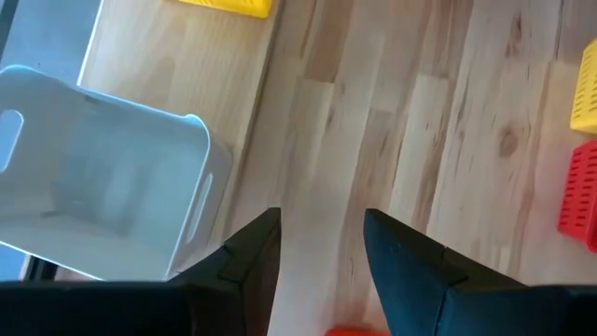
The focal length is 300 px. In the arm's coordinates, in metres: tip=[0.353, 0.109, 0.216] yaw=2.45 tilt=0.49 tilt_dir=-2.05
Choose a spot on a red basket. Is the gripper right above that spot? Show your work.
Red basket: pixel (579, 209)
Spot straight below the gripper: (334, 213)
Gap right in the image ≈ 0.230 m
Gap up in the image ≈ 0.005 m
Image right, in the arm's axes = (cos(yaw), sin(yaw)) = (cos(2.45), sin(2.45)) = (-0.770, 0.638)
Image up, in the arm's axes = (-sin(yaw), cos(yaw)) = (-0.638, -0.770)
Move = gap right × image right + gap up × image up = 0.230 × (-0.770, 0.638) + 0.005 × (-0.638, -0.770) = (-0.180, 0.143) m
Target = tip + move = (0.353, 0.109) + (-0.180, 0.143) = (0.173, 0.252) m
Length of the move = √((-0.180)² + 0.143²) = 0.230 m
Lined up (within 0.02 m)? 0.230 ≥ 0.02, so no
